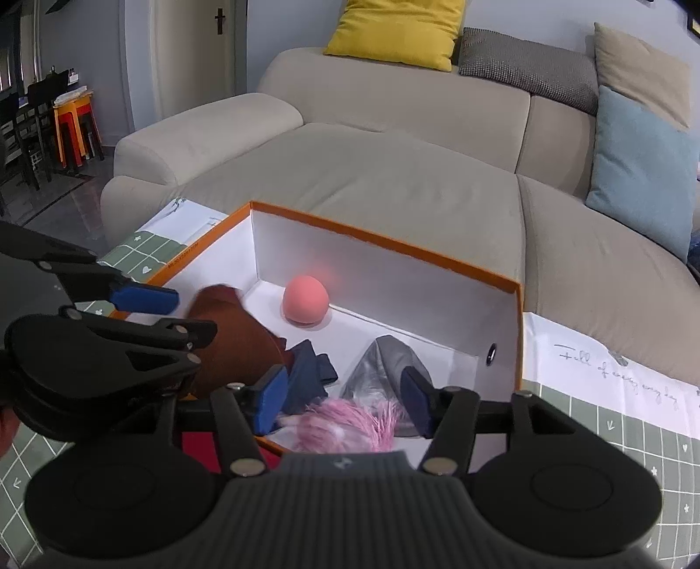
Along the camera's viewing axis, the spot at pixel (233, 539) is 36 millimetres out.
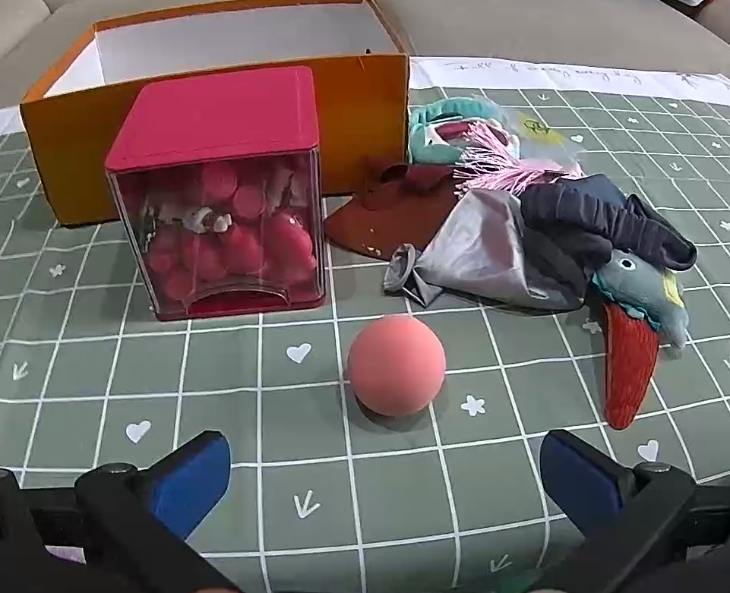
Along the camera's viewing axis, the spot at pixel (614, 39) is 764 millimetres out.
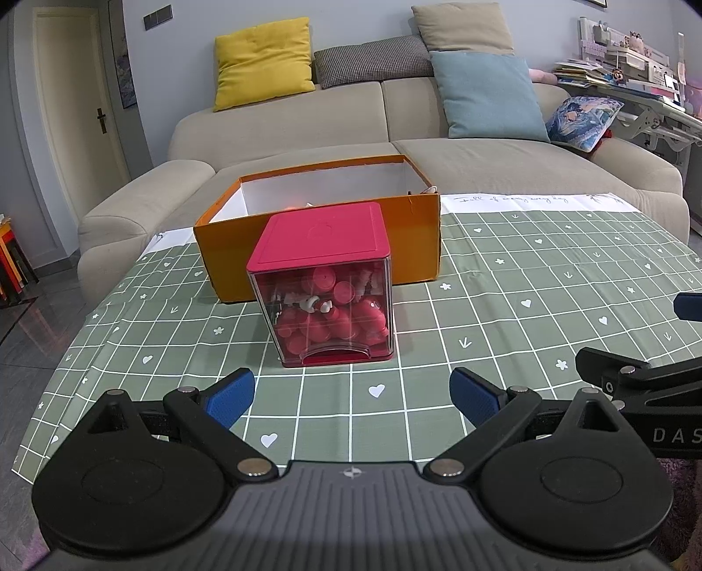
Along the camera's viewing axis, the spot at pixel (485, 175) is 716 millimetres out.
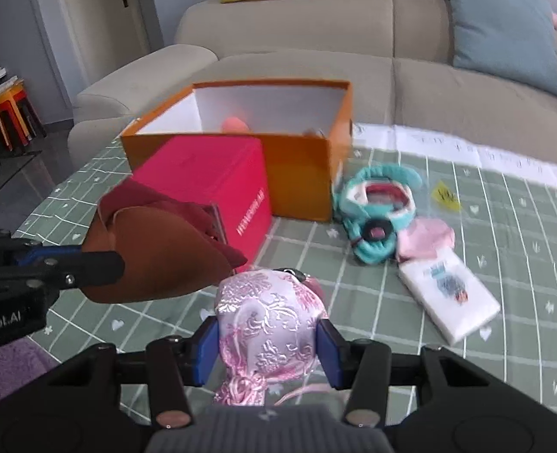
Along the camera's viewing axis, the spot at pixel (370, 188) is 396 millimetres out.
